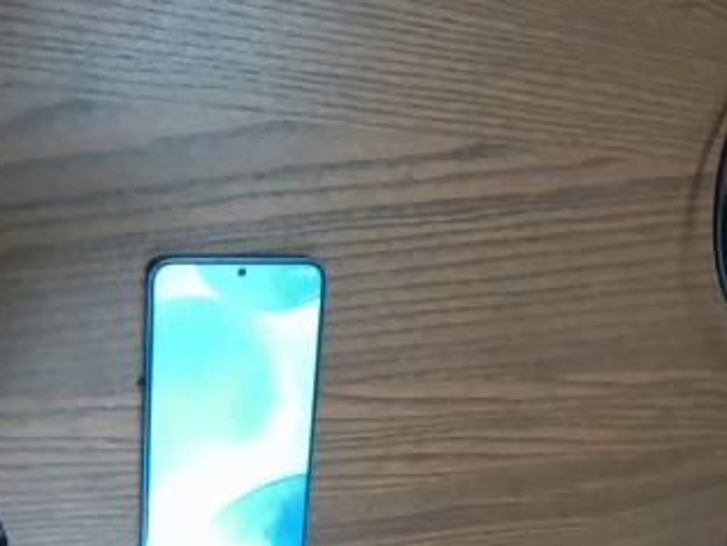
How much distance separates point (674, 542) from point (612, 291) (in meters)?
0.19

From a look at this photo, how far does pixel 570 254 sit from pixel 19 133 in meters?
0.27

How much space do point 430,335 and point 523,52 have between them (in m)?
0.14

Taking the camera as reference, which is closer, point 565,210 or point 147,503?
point 147,503

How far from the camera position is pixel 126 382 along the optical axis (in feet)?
1.04

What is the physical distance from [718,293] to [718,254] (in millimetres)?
28

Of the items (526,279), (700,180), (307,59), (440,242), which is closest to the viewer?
(307,59)

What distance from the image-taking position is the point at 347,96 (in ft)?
1.08

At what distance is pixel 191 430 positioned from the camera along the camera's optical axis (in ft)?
1.07

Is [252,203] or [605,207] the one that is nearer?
[252,203]

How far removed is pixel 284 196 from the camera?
32.7 cm

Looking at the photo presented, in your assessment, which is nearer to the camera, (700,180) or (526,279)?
(526,279)

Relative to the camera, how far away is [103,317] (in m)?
0.31

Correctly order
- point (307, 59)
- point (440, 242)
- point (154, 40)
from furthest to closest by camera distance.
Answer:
point (440, 242), point (307, 59), point (154, 40)

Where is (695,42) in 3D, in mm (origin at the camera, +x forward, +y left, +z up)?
(398, -177, 122)

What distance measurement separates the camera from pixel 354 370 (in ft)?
1.18

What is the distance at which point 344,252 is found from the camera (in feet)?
1.13

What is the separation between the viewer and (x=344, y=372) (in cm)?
35.8

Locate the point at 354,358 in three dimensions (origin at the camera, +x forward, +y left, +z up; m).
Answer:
(0.358, 0.004, -0.041)

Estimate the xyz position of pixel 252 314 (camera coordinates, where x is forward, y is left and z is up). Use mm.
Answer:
(323, 47, -18)

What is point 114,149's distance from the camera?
0.30m

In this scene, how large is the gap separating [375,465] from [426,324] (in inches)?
2.99

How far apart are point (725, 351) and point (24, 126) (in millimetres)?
407
